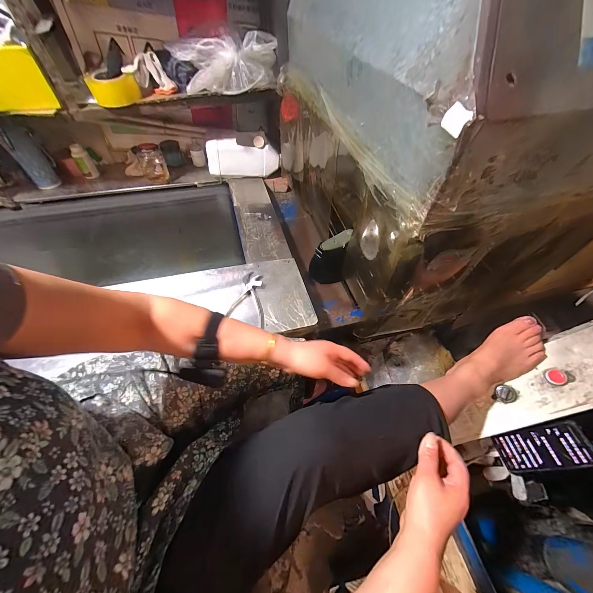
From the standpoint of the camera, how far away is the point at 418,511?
0.972 feet

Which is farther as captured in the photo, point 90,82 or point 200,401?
point 90,82

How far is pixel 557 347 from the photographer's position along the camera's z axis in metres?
0.51

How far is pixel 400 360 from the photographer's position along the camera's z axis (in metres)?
1.03

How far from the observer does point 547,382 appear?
1.636 ft

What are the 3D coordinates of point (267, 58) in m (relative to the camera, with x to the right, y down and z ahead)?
(-0.090, -0.752, 0.798)

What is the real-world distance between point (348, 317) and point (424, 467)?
1.306 feet

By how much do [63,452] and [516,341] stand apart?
708 mm

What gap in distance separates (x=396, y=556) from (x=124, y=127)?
51.31 inches

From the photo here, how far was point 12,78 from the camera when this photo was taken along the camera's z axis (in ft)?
1.89

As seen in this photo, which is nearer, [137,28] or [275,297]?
[275,297]

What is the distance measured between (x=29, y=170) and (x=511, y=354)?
1422 mm

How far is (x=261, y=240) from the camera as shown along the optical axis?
2.509 feet

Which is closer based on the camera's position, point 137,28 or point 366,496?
point 137,28

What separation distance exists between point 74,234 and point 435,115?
1041 millimetres

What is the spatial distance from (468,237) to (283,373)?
1.330 feet

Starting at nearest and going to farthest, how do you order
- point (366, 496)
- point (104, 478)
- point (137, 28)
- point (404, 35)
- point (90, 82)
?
point (104, 478) → point (404, 35) → point (90, 82) → point (137, 28) → point (366, 496)

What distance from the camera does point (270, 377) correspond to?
483 mm

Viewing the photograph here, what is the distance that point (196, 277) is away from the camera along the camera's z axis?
0.65 metres

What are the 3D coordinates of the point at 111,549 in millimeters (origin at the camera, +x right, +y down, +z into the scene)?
(-158, 217, 216)

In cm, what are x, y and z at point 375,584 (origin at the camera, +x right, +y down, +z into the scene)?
(8.3, 30.3, 26.5)

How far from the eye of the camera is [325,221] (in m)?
0.97

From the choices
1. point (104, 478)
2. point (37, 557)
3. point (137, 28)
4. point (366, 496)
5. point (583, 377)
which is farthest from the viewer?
point (366, 496)
